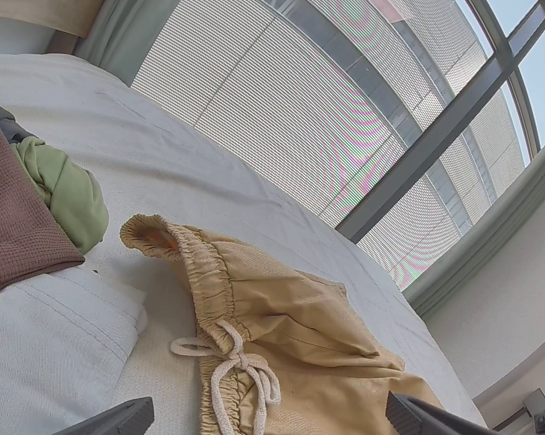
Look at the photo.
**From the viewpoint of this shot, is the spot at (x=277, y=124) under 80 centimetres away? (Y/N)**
N

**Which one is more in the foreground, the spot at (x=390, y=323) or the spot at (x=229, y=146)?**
The spot at (x=390, y=323)

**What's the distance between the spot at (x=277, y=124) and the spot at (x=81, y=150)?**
About 98.3 centimetres

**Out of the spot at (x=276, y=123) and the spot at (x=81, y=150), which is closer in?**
The spot at (x=81, y=150)

